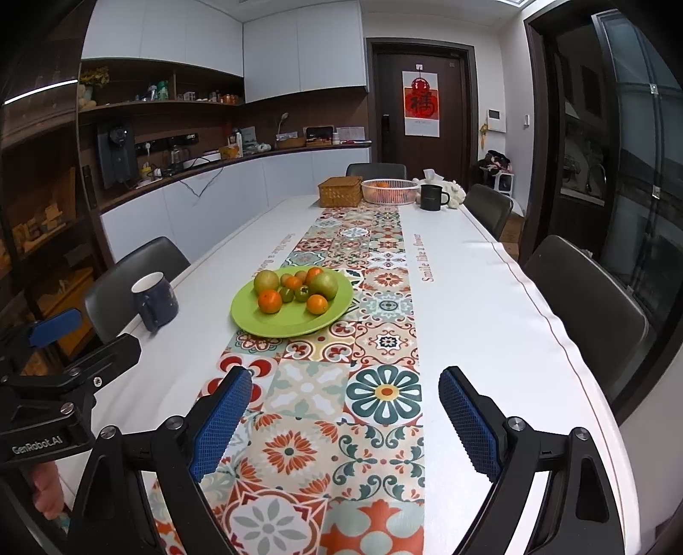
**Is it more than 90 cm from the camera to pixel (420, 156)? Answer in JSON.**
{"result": true}

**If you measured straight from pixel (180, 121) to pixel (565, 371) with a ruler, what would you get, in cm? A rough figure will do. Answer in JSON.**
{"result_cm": 230}

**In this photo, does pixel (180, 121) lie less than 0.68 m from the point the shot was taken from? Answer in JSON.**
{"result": false}

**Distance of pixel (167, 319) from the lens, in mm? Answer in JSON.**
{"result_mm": 426}

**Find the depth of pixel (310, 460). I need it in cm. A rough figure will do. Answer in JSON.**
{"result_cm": 23}

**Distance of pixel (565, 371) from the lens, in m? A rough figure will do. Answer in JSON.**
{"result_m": 0.28}

